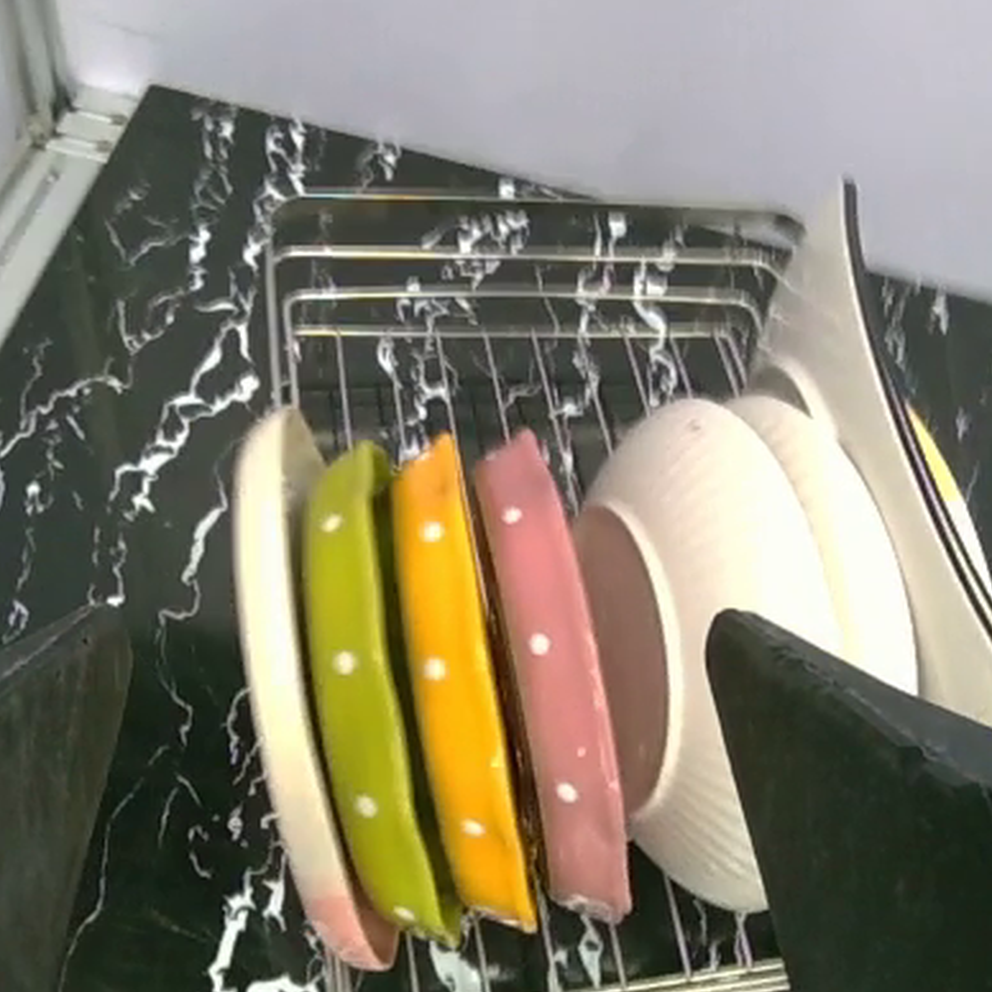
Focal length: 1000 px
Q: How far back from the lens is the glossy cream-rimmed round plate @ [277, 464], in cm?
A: 31.7 cm
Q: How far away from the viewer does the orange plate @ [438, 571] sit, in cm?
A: 32.1 cm
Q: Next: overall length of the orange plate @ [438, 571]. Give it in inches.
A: 6.3 in
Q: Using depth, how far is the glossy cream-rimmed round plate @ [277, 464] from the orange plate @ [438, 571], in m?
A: 0.062 m
